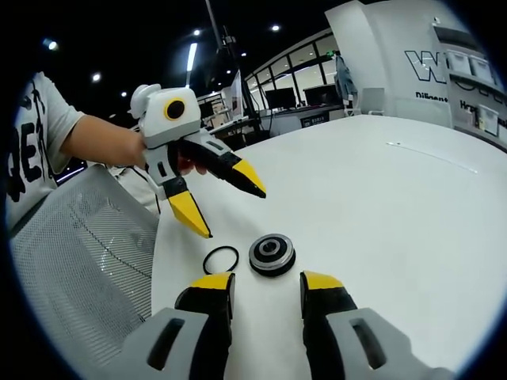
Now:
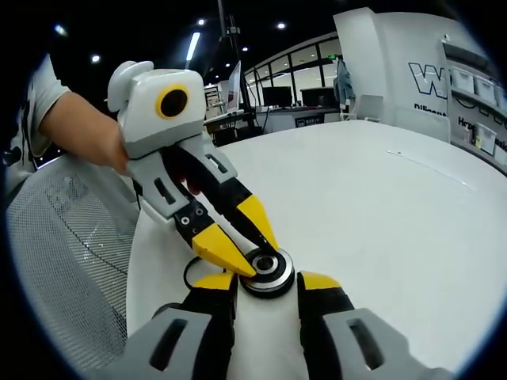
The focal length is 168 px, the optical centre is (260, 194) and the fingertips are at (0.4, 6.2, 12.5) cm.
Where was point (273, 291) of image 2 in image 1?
[276, 268]
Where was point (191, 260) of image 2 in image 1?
[208, 254]
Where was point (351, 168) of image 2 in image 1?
[351, 163]
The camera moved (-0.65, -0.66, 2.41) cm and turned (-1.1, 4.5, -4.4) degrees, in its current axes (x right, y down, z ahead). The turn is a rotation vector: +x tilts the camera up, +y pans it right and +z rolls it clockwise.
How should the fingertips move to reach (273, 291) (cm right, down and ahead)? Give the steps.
In image 1: (276, 268)
Lens distortion: too large to triangulate
Depth: about 10.6 cm
Right of the camera: about 0.9 cm
Down from the camera: about 6.9 cm
From the fingertips = (right, down, depth) - fingertips = (0.9, 6.9, 10.6) - (0.4, 6.2, 12.5) = (0.5, 0.7, -1.9) cm
Would closing now pinch that exact spot? yes
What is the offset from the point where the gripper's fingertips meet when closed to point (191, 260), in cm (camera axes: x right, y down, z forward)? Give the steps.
In image 1: (208, 254)
Lens distortion: too large to triangulate
Depth: about 15.2 cm
Right of the camera: about -7.1 cm
Down from the camera: about 6.8 cm
From the fingertips = (right, down, depth) - fingertips = (-7.1, 6.8, 15.2) - (0.4, 6.2, 12.5) = (-7.5, 0.6, 2.7) cm
Would closing now pinch that exact spot? no
